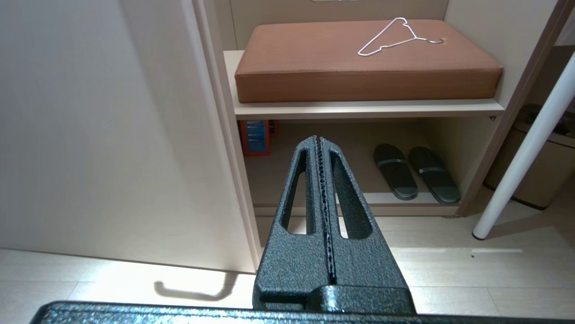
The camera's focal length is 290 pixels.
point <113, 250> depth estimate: 35 inches
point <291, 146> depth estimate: 48 inches
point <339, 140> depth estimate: 48 inches
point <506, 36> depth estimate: 27 inches
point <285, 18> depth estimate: 43 inches
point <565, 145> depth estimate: 33 inches
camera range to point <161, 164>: 25 inches
